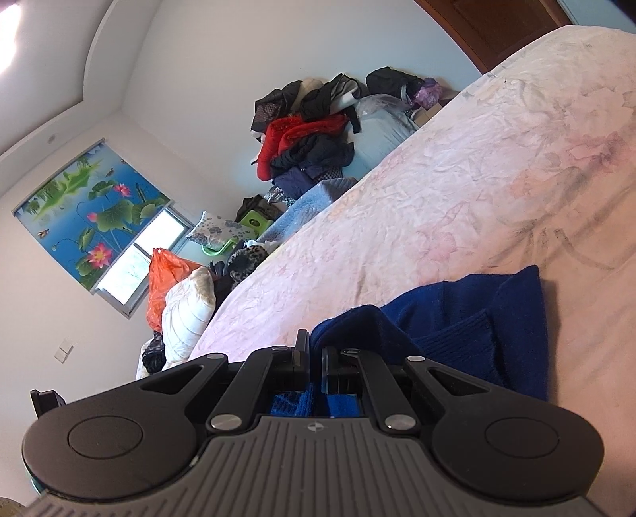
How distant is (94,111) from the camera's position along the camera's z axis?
2.20 metres

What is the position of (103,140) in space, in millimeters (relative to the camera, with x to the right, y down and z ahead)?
(-2281, -1345, 2400)

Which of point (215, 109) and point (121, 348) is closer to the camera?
point (121, 348)

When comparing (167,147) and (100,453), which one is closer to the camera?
(100,453)

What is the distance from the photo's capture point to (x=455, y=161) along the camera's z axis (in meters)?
0.35

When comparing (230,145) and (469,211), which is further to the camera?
(230,145)

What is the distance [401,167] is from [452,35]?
191.8 cm

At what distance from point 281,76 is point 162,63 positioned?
1319 mm

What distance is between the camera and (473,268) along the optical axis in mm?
223

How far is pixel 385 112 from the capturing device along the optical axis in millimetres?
1621

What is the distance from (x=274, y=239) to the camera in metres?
1.10

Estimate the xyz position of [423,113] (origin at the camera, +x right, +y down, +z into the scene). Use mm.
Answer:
(709, -977, 1644)

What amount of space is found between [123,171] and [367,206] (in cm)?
294.8

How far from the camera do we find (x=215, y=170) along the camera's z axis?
2892mm

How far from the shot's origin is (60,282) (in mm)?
1749

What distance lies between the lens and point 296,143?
1.67 meters

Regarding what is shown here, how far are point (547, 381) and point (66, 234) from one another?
291.1cm

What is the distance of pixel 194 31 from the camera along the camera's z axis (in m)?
1.86

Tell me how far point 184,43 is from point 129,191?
4.994ft

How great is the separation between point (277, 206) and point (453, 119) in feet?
8.70

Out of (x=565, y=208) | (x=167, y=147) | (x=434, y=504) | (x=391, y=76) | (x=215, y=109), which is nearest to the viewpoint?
(x=434, y=504)

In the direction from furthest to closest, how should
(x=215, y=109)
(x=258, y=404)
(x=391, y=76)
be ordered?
(x=215, y=109) > (x=391, y=76) > (x=258, y=404)

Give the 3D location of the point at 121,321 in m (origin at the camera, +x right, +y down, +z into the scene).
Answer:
(-1.549, 0.456, 2.001)
